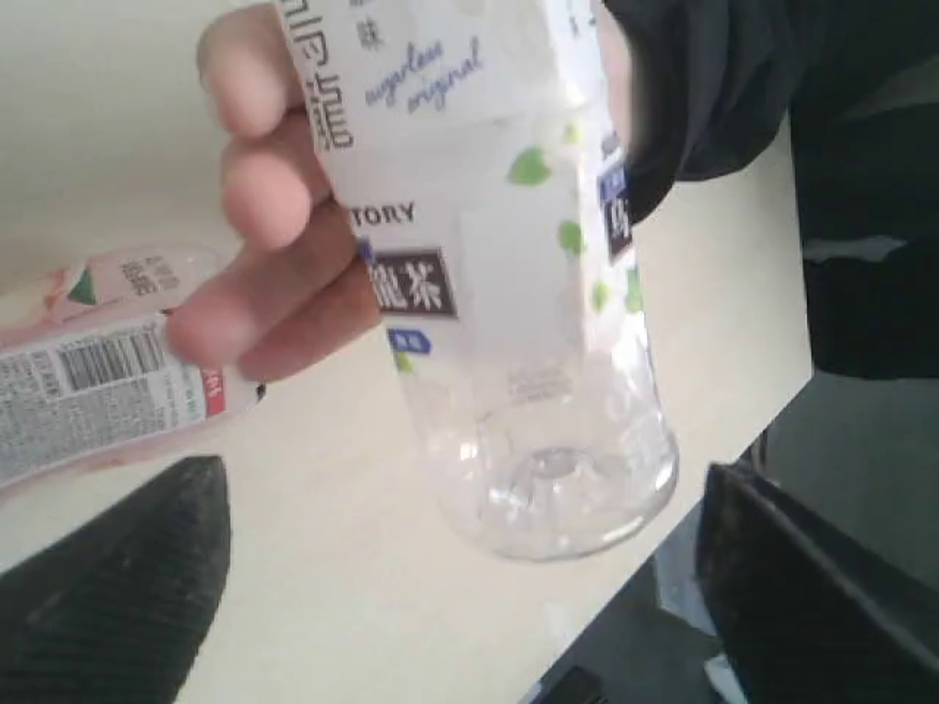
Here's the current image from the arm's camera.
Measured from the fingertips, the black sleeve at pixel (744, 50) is twenty-seven centimetres away.
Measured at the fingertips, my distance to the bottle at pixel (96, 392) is thirteen centimetres.
